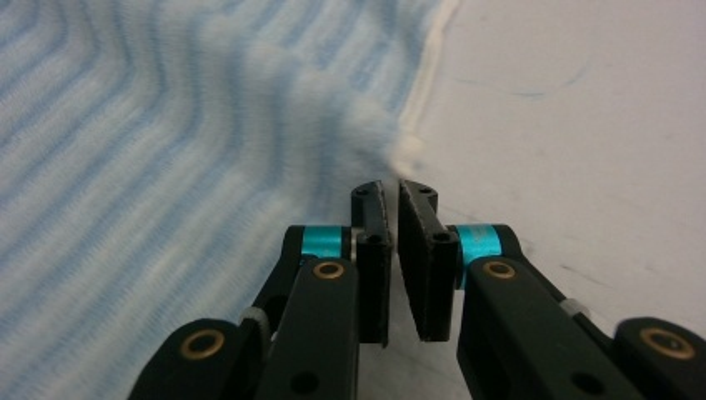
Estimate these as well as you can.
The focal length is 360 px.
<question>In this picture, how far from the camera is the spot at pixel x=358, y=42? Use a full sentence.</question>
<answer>The spot at pixel x=358, y=42 lies at roughly 16.0cm from the camera.</answer>
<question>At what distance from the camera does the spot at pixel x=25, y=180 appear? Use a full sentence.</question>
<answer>The camera sees the spot at pixel x=25, y=180 at a depth of 12.5cm.</answer>
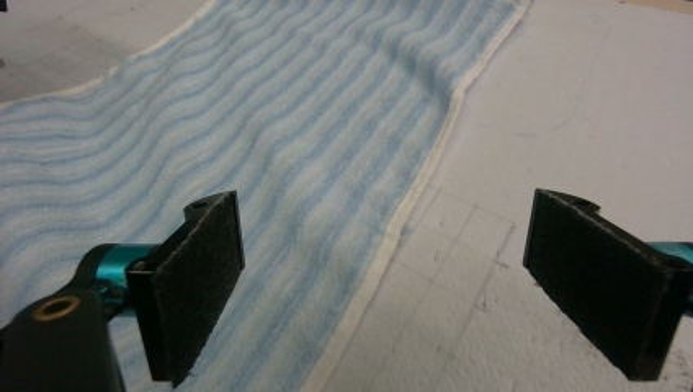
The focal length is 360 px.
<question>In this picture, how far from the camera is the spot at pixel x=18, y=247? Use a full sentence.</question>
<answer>The spot at pixel x=18, y=247 lies at roughly 18.1cm from the camera.</answer>
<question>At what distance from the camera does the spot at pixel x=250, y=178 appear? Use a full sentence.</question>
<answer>The camera sees the spot at pixel x=250, y=178 at a depth of 20.0cm.</answer>
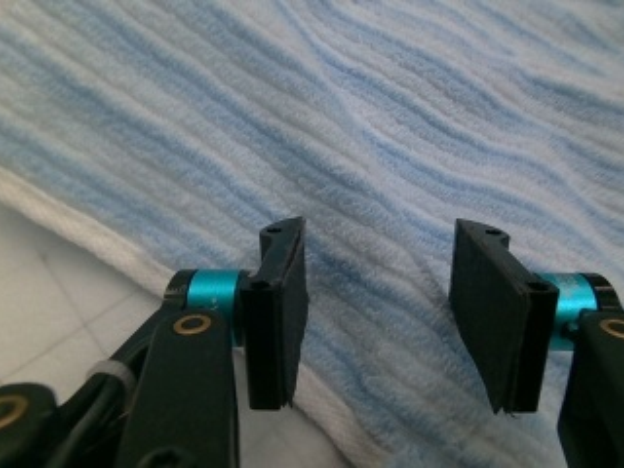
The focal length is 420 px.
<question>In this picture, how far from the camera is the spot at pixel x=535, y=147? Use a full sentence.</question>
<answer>The spot at pixel x=535, y=147 lies at roughly 13.8cm from the camera.</answer>
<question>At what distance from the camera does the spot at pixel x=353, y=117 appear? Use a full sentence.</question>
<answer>The camera sees the spot at pixel x=353, y=117 at a depth of 12.8cm.</answer>
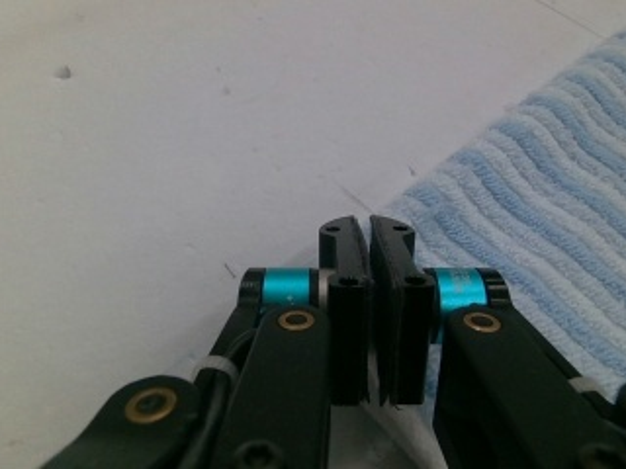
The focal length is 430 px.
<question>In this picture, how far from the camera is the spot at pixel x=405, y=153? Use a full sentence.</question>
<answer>The spot at pixel x=405, y=153 lies at roughly 14.2cm from the camera.</answer>
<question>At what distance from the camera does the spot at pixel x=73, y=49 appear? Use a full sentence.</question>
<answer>The camera sees the spot at pixel x=73, y=49 at a depth of 16.2cm.</answer>
